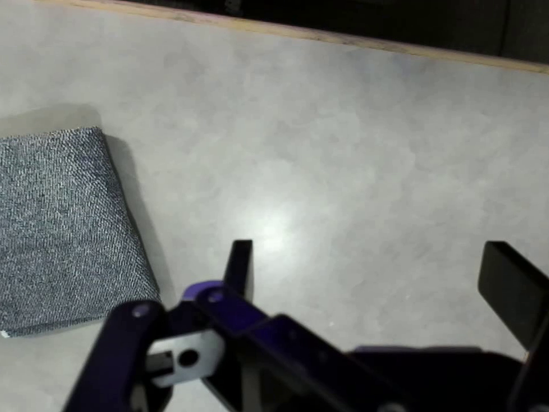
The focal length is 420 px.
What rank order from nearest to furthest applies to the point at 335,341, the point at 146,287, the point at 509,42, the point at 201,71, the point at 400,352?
1. the point at 400,352
2. the point at 201,71
3. the point at 146,287
4. the point at 335,341
5. the point at 509,42

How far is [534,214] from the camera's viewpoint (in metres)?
0.616

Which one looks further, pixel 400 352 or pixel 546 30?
pixel 546 30

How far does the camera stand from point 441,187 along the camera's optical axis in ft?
1.906

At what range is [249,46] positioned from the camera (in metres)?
0.491

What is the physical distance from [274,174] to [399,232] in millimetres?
202

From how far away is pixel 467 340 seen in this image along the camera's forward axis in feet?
2.240

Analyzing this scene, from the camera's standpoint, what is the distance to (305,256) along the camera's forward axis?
1.949 ft

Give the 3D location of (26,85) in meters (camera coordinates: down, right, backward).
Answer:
(-0.134, -0.276, -0.481)

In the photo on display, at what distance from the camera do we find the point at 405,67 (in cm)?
51.9

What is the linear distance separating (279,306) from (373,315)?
14.9cm

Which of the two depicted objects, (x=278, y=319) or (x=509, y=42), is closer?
(x=278, y=319)

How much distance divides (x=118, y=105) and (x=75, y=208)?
13.0 cm

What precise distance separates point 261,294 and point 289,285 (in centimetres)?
4.3

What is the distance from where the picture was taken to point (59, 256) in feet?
1.678

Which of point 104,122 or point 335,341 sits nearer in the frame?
point 104,122

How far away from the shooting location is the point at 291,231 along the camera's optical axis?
0.578 m

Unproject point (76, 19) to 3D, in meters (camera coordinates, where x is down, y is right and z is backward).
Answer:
(-0.201, -0.212, -0.463)

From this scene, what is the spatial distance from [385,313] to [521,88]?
372mm

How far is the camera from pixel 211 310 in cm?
11.0

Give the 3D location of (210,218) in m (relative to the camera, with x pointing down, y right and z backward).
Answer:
(0.017, -0.084, -0.559)

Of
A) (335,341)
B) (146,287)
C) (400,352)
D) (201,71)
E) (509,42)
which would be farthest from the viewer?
(509,42)

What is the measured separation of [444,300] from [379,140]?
0.938 feet
